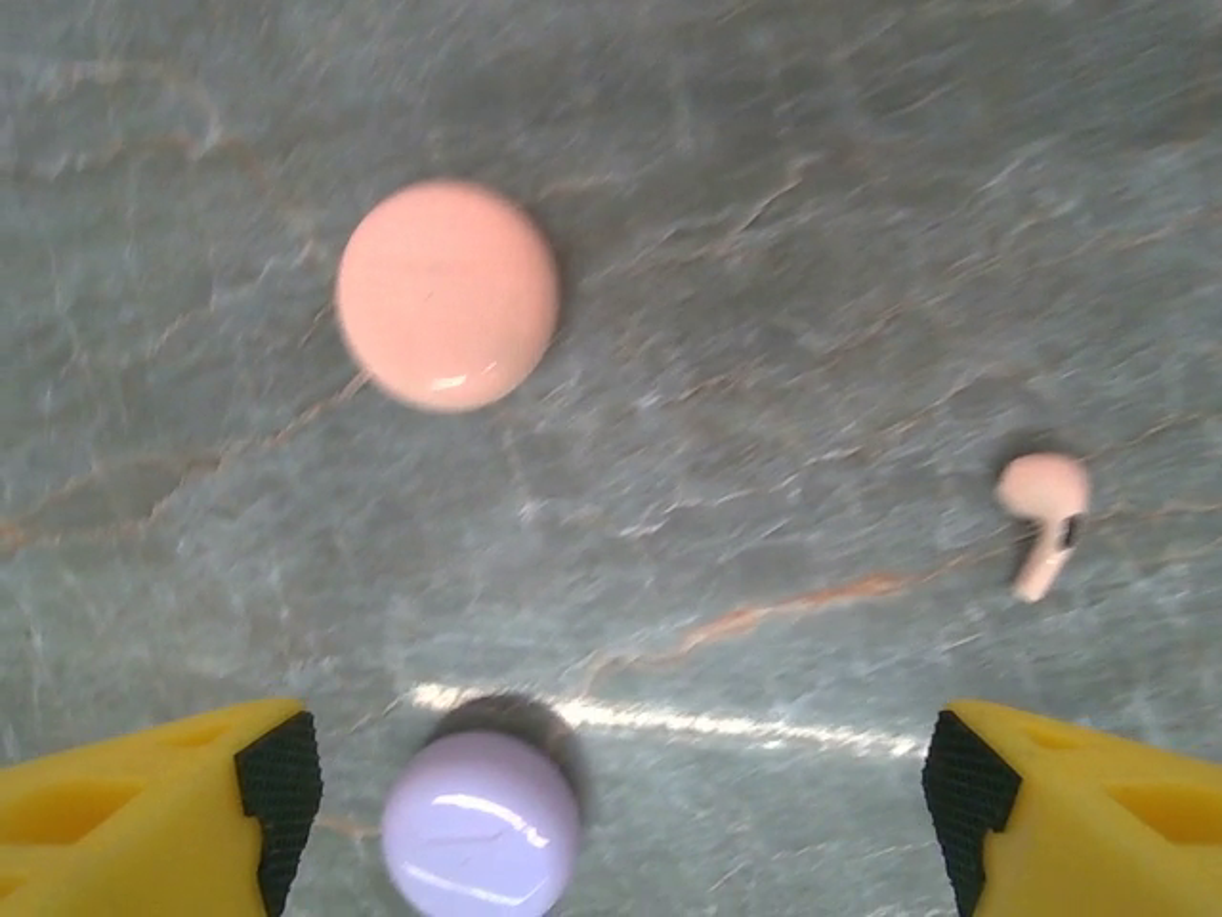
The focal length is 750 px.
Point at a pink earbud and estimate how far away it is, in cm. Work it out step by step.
Location: (1045, 501)
Opposite edges: (1036, 452), (1058, 573)
Size in pixels = √((1058 − 1036)² + (573 − 452)²) = 123 px
Physical size ≈ 2.6 cm
Distance = focal length × physical size ÷ size in pixels = 750 × 2.6 ÷ 123 = 15.9 cm
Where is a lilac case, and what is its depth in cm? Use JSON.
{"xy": [480, 831], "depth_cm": 17.5}
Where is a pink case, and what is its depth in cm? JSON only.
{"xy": [449, 291], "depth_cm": 15.7}
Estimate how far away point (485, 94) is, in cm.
17.1
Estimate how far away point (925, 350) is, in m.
0.164
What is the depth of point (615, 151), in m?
0.168
